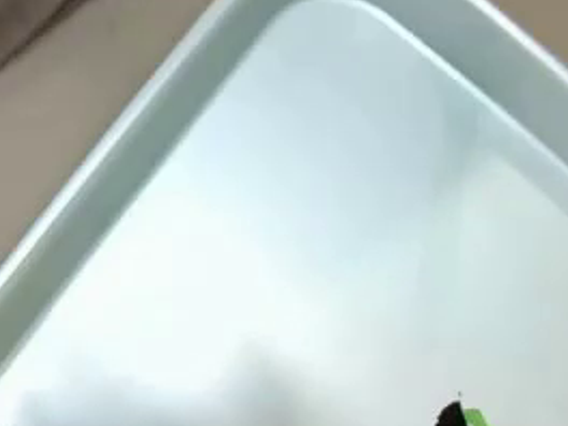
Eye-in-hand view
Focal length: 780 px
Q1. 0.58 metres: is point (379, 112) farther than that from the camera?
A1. No

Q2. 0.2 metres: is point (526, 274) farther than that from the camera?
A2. Yes

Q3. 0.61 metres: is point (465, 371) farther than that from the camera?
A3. No

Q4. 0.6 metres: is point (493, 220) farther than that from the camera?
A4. No

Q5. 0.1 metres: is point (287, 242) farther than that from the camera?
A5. Yes

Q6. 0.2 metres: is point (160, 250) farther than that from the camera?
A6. Yes

